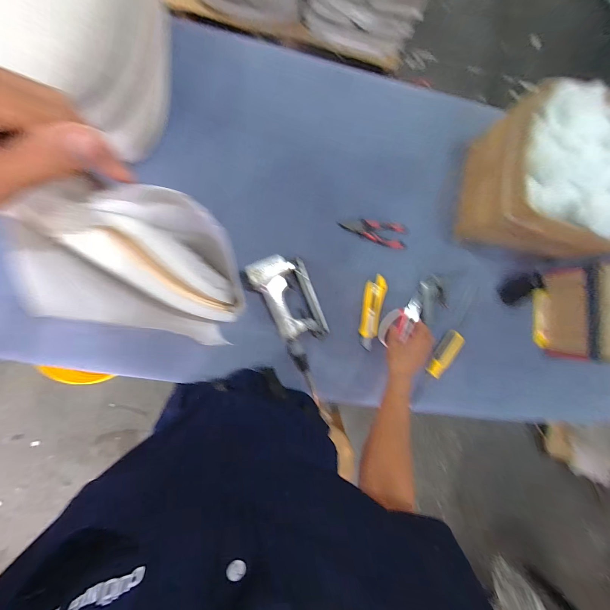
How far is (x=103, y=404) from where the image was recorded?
4.244ft

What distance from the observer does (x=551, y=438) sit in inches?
54.49

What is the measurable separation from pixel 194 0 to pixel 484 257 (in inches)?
59.59

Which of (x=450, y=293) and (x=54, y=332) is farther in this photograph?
(x=450, y=293)

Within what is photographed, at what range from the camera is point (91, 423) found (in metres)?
1.282

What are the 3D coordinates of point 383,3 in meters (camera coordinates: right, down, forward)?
(0.310, -1.190, 1.122)

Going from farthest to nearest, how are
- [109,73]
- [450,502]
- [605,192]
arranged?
[450,502], [605,192], [109,73]

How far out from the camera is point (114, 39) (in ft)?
1.409

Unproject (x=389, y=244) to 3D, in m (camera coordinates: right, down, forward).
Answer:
(0.189, -0.135, 0.637)

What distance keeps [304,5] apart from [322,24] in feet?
0.320

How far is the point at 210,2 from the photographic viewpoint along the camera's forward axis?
1.153m

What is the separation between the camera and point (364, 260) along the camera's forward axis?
64.3cm

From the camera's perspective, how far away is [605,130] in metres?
0.490

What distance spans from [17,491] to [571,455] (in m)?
2.433

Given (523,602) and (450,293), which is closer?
(450,293)

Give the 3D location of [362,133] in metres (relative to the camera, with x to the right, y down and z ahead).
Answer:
(0.144, -0.426, 0.706)

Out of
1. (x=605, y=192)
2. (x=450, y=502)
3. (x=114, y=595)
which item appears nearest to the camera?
(x=114, y=595)

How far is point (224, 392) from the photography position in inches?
19.54

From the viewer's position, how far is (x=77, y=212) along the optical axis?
189 millimetres

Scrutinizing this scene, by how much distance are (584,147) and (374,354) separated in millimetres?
535

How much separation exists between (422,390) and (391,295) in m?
0.235
